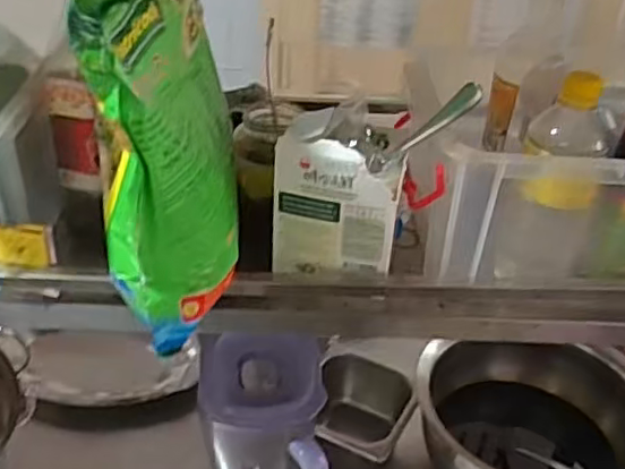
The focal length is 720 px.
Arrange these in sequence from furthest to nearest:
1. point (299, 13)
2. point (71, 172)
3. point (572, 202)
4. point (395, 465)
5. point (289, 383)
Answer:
point (299, 13) > point (395, 465) > point (289, 383) > point (71, 172) > point (572, 202)

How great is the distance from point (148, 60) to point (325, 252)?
0.226 meters

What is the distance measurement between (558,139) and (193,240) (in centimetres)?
31.0

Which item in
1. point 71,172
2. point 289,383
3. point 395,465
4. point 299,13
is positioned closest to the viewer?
point 71,172

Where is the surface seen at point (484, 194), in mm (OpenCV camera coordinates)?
(141, -33, 592)

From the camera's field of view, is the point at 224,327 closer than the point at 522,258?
No

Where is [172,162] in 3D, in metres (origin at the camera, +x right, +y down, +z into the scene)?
(-0.101, -0.052, 0.516)

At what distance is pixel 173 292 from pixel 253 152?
0.194 meters

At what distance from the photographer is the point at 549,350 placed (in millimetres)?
983

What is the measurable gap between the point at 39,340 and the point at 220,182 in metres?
0.729

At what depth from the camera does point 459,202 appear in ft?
1.962

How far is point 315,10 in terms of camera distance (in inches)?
78.62

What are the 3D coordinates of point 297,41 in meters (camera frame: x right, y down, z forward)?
(-0.044, -0.546, 2.041)

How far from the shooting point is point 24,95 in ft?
1.952

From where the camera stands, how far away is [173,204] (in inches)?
20.74

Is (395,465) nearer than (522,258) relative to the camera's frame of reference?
No

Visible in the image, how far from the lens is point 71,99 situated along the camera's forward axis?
63.0 cm

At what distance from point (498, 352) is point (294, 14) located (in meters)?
1.292

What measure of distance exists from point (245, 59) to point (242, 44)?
3.8 centimetres

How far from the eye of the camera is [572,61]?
6.485 feet

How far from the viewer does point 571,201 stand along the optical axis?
603 mm

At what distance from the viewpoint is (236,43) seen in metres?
1.879

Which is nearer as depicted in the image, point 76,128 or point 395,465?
point 76,128
